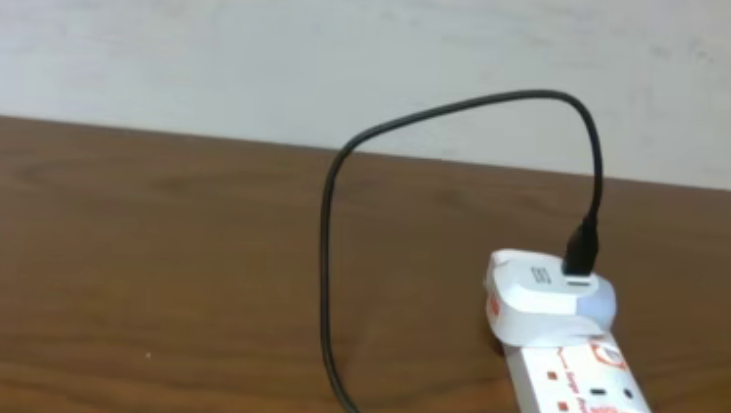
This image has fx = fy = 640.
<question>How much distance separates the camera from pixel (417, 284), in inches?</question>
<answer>About 16.6 in</answer>
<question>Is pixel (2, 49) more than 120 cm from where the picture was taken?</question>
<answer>No</answer>
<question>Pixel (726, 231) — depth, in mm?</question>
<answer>About 546 mm</answer>
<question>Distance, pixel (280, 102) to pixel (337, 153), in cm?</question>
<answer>About 6.9 cm</answer>
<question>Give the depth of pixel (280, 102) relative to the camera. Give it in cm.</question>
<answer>About 60.4 cm</answer>
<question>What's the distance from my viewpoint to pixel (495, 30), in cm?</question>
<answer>About 57.1 cm</answer>
